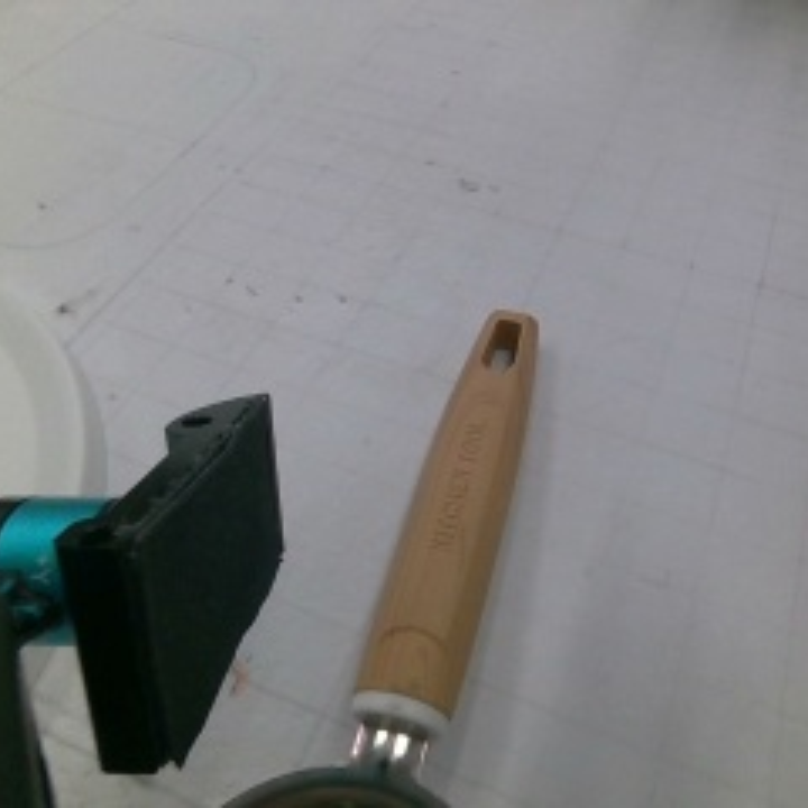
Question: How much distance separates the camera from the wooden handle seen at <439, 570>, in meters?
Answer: I'd estimate 0.158 m.

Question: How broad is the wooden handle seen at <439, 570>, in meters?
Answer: I'd put it at 0.021 m.

